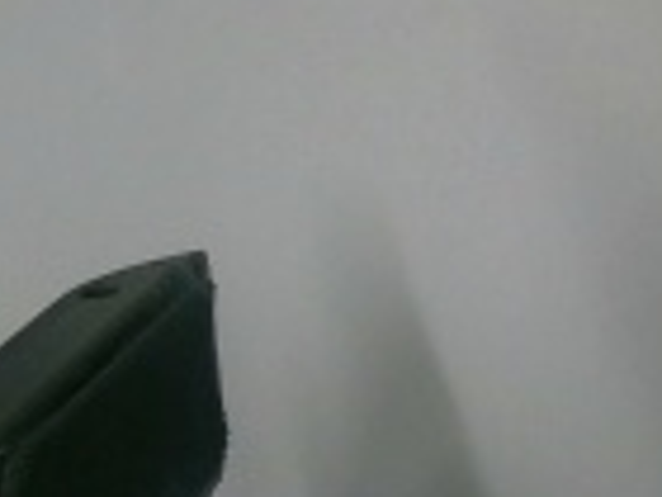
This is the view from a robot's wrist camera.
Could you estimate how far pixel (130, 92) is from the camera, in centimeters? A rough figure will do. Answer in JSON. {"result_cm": 16}
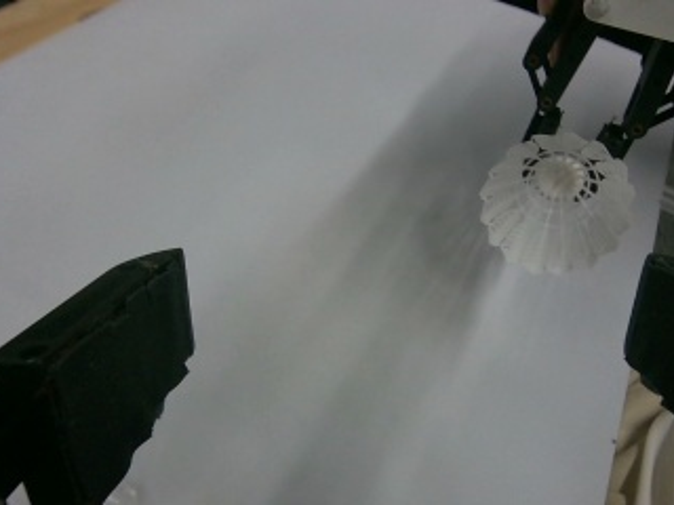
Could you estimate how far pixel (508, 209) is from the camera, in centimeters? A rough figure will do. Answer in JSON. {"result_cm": 22}
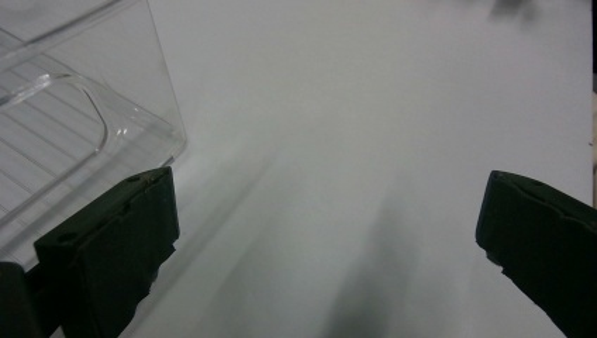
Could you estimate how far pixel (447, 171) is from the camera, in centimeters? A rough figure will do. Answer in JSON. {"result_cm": 16}
